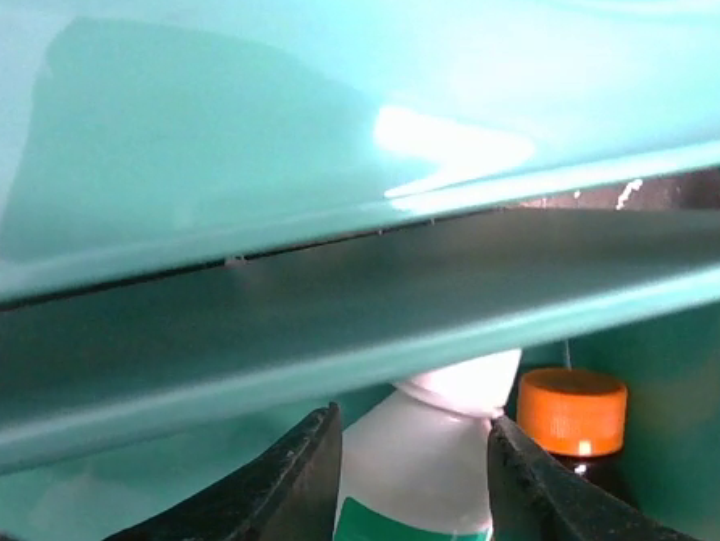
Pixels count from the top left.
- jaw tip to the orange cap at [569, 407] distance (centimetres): 6
